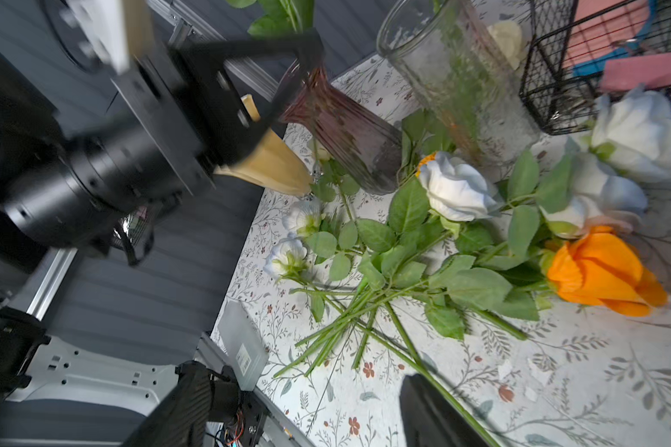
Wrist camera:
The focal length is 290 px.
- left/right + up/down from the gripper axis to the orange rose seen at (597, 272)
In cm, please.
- Right by 20.3 centimetres, down by 3.2 centimetres.
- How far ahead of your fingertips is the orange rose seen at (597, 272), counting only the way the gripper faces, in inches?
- ~4.2 inches.
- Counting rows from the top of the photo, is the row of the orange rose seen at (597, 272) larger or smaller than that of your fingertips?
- Smaller.
